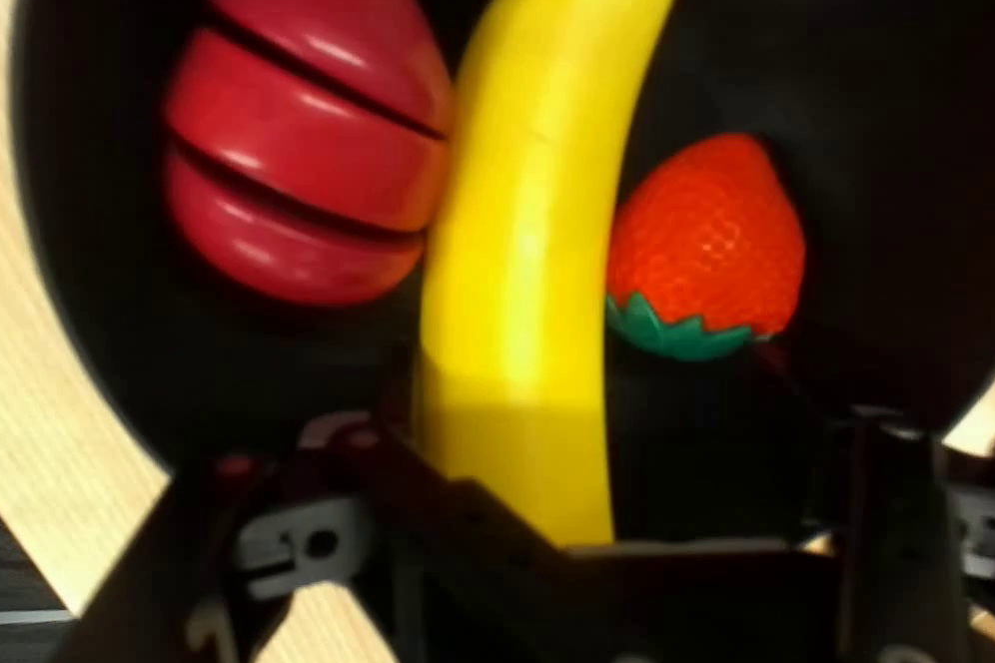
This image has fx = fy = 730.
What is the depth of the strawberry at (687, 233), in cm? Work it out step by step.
Actual span ≈ 4.5 cm
Edge pixels: (660, 166), (736, 350)
Apparent span = √((736 − 660)² + (350 − 166)²) = 199 px
Depth = focal length × actual span / apparent span = 730 × 4.5 / 199 = 16.5 cm
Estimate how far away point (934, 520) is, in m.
0.089
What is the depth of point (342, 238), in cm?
12.4
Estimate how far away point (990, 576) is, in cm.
11.5
